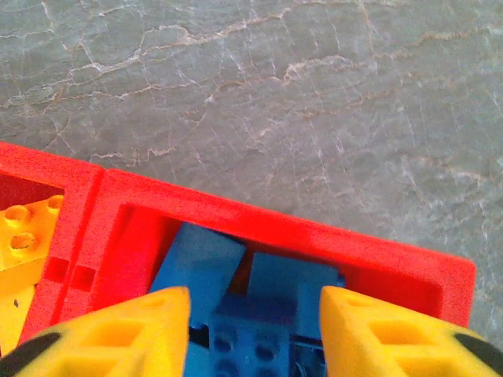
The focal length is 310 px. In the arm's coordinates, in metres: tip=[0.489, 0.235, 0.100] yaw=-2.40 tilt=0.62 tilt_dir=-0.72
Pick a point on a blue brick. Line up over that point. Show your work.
Blue brick: at (251, 342)
Spot straight below the gripper: (262, 281)
Error right in the picture ~ -0.003 m
Error up in the picture ~ -0.021 m
Picture right, in the arm's axes = (cos(yaw), sin(yaw)) = (cos(-2.40), sin(-2.40)) = (-0.737, -0.675)
Picture up, in the arm's axes = (-sin(yaw), cos(yaw)) = (0.675, -0.737)
Move = error right * picture right + error up * picture up = -0.003 * (-0.737, -0.675) + (-0.021) * (0.675, -0.737) = (-0.012, 0.018) m
New position = tip + move = (0.489, 0.235) + (-0.012, 0.018) = (0.477, 0.253) m
Distance to move = sqrt((-0.012)**2 + 0.018**2) = 0.022 m
Lined up before the move (within 0.02 m)? 0.022 >= 0.02, so no
